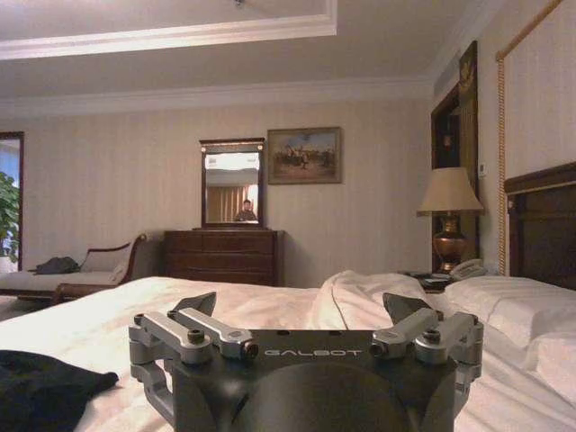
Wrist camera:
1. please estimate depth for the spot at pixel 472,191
2.21 metres
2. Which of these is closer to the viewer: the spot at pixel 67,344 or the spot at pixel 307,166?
the spot at pixel 67,344
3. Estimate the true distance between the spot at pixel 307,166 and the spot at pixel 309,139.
0.28 metres
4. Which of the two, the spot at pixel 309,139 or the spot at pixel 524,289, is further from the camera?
the spot at pixel 309,139
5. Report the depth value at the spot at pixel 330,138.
3.59 metres
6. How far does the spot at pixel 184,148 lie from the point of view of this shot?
3.80 metres
